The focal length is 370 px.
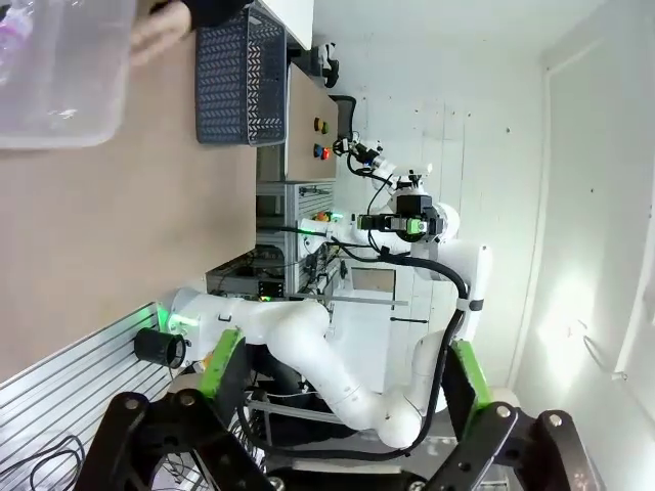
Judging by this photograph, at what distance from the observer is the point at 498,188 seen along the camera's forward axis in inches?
105.16

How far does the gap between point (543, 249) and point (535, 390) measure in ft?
3.715

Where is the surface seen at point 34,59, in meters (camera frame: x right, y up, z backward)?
(-0.372, 0.242, -0.316)

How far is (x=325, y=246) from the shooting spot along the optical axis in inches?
89.43

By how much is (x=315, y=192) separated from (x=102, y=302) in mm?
1857

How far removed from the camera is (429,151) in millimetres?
2779

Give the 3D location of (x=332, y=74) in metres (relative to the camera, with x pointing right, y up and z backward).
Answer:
(0.034, 1.321, -2.562)

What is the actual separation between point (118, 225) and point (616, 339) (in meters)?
2.319

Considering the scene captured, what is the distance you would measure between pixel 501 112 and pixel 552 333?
5.751 feet

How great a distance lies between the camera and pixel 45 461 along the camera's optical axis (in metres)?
0.464

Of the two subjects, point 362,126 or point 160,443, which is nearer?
point 160,443

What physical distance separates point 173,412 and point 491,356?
10.846 ft

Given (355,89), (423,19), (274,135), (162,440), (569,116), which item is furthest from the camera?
(355,89)

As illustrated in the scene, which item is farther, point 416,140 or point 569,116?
point 416,140

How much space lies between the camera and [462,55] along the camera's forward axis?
2.562 m

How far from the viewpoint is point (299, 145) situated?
167.8cm

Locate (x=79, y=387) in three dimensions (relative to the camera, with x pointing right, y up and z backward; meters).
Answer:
(-0.495, -0.272, -0.588)

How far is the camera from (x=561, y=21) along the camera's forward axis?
74.52 inches

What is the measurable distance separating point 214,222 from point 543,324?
8.622ft

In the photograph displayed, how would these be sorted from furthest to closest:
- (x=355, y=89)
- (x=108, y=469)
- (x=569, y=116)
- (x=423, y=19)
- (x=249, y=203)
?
(x=355, y=89) → (x=423, y=19) → (x=569, y=116) → (x=249, y=203) → (x=108, y=469)

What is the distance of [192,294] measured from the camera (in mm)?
930

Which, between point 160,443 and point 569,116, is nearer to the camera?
point 160,443

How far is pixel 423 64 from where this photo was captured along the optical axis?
8.731 feet
